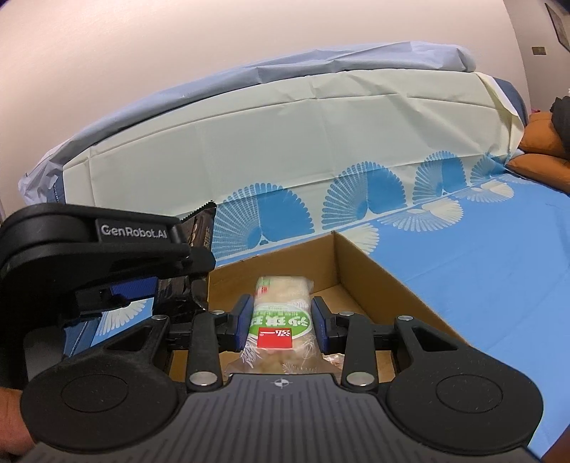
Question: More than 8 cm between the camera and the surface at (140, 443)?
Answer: no

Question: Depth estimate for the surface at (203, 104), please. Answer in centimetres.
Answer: 60 cm

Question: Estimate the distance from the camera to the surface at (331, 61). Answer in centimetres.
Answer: 64 cm

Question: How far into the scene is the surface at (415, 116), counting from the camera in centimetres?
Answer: 69 cm

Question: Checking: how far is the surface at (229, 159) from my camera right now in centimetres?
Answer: 63 cm

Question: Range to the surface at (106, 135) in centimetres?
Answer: 57 cm

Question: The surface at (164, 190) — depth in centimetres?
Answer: 61 cm

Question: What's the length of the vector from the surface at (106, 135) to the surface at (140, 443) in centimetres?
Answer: 77 cm

